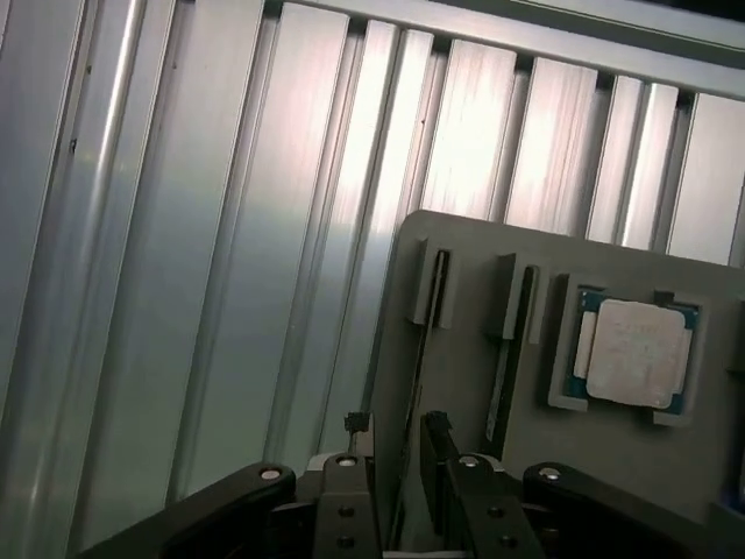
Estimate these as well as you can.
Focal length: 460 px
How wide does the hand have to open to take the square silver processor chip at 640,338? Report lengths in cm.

roughly 3.9 cm

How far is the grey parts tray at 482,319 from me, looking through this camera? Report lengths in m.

The grey parts tray at 482,319 sits about 0.204 m away.

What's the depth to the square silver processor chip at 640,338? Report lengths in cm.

Around 19.2 cm.

